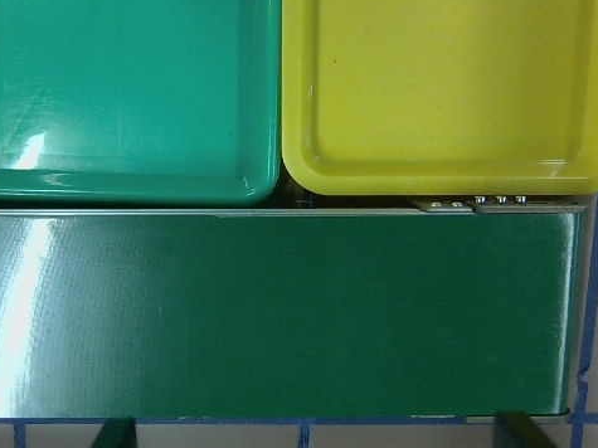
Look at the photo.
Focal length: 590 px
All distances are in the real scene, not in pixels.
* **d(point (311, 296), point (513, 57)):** 243 millimeters
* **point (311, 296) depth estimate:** 413 millimeters
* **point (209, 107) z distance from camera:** 450 millimeters
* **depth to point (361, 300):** 416 millimeters
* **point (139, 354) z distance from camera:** 413 millimeters
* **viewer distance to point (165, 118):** 450 millimeters
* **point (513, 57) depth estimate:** 460 millimeters
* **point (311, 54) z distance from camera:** 442 millimeters
